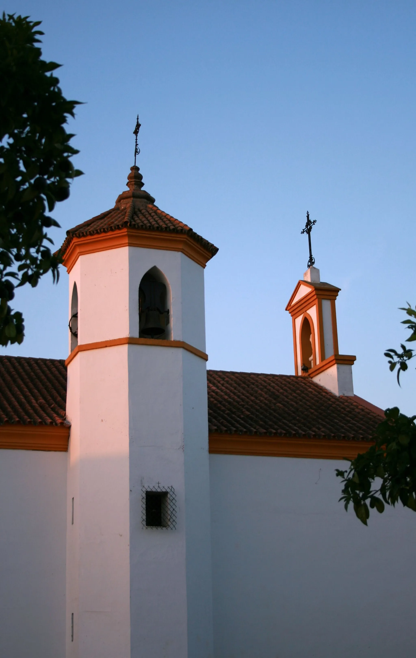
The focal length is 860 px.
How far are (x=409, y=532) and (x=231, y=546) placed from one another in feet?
11.1

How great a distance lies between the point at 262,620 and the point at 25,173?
9467 mm

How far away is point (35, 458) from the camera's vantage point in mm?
13062

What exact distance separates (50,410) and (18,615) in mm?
3094

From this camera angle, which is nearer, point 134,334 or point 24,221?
point 24,221

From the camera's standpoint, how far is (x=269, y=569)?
13.6 meters

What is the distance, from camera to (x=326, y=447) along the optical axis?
14648 millimetres

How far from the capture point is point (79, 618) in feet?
38.4

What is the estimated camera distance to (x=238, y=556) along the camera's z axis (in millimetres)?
13430

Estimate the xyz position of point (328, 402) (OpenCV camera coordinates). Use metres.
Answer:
(2.30, 1.40, 16.47)

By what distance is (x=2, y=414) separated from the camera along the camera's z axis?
13.0 meters

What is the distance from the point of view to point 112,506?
12055 millimetres

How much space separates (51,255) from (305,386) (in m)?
11.5

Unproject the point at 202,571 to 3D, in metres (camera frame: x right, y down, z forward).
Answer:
(-0.08, 3.48, 12.37)

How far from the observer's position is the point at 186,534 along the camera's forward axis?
12.2 metres

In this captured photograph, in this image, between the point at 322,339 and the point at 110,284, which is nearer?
the point at 110,284

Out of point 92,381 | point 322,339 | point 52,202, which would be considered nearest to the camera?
point 52,202

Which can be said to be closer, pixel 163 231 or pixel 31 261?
pixel 31 261

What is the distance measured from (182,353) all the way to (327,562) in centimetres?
425

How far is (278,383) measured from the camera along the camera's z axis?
56.1ft

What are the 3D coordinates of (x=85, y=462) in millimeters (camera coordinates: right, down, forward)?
(-1768, 1925, 12430)

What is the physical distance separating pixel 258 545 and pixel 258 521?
1.21ft

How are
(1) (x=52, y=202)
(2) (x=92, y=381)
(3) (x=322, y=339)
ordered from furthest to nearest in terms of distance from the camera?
(3) (x=322, y=339) > (2) (x=92, y=381) > (1) (x=52, y=202)
